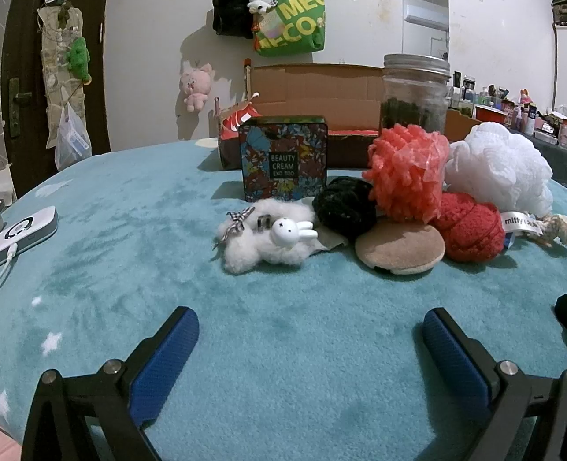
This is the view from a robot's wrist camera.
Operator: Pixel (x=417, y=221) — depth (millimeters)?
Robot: 146 millimeters
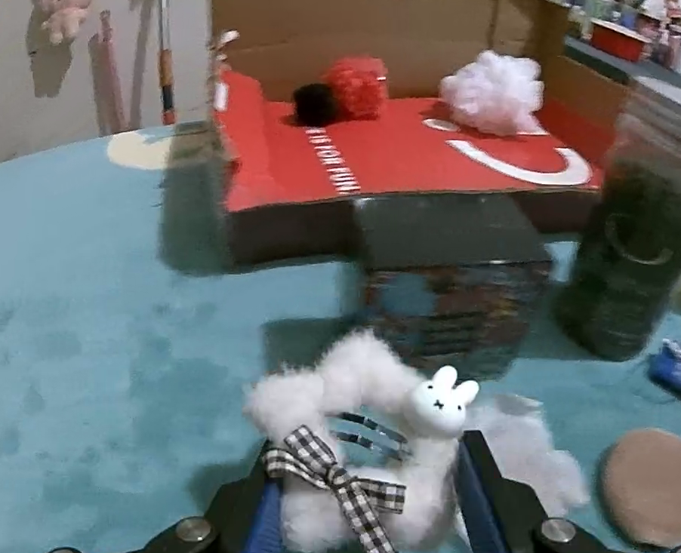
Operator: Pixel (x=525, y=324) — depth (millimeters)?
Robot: 164 millimeters
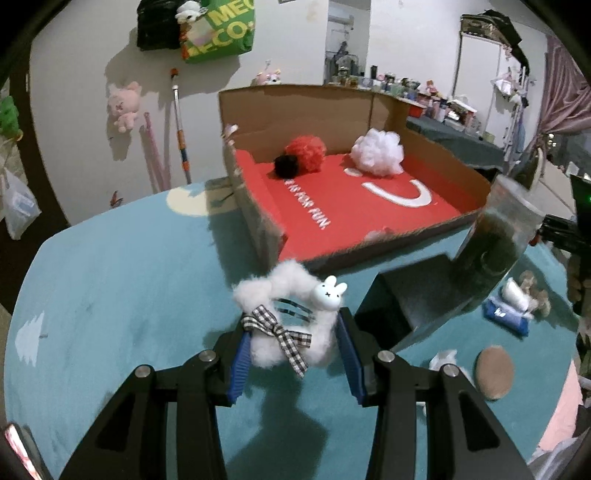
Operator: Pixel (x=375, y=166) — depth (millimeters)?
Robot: 337 millimeters
